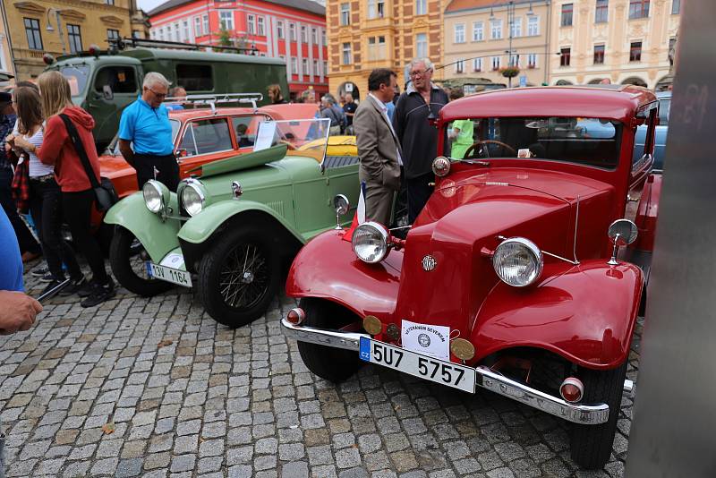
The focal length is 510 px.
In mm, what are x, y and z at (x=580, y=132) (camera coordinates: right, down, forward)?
(1452, -692, 3338)

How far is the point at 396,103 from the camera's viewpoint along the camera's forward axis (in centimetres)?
501

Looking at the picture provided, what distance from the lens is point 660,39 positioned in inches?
1470

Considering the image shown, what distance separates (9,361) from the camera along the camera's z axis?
371 centimetres

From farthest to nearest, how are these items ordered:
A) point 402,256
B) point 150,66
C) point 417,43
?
point 417,43
point 150,66
point 402,256

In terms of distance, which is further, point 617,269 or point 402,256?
point 402,256

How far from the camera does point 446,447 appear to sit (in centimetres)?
264

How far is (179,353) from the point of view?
3.75m

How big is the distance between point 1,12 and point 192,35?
98.1ft

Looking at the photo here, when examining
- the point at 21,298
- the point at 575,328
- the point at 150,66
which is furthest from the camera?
the point at 150,66

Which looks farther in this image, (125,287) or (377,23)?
(377,23)

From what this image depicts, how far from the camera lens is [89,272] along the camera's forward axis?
18.6 feet

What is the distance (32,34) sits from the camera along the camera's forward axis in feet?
105

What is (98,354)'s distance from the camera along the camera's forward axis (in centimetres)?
378

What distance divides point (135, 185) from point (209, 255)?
242 cm

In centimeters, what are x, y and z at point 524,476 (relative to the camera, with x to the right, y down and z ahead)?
(78, 112, 241)

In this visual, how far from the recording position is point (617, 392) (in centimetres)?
225

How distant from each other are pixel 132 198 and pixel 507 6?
43.5 metres

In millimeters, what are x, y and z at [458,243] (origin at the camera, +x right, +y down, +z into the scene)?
(480, 23, 2439)

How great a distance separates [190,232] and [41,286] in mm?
2441

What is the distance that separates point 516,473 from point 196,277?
2.69 meters

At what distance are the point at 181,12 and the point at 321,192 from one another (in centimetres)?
6217

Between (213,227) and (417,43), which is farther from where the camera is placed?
(417,43)
